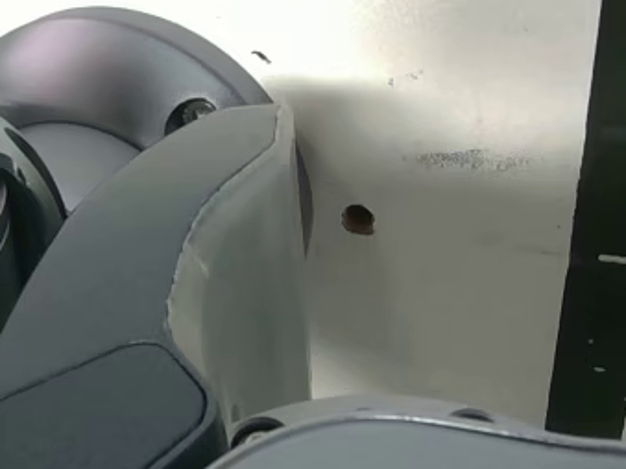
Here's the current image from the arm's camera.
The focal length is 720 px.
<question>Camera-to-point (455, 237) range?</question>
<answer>Roughly 18.4 cm.</answer>
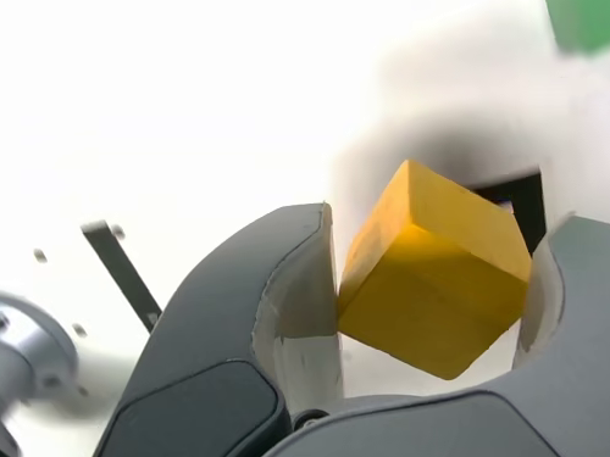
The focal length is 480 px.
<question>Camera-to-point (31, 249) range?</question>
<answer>Roughly 33.4 cm.</answer>
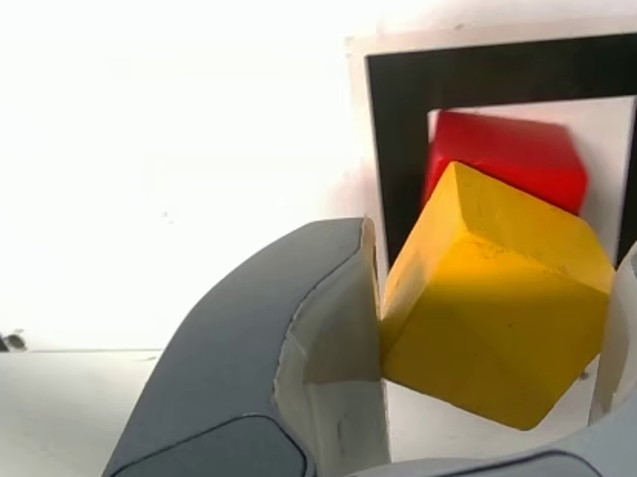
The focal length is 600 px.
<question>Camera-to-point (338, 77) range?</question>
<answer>Roughly 18.7 cm.</answer>
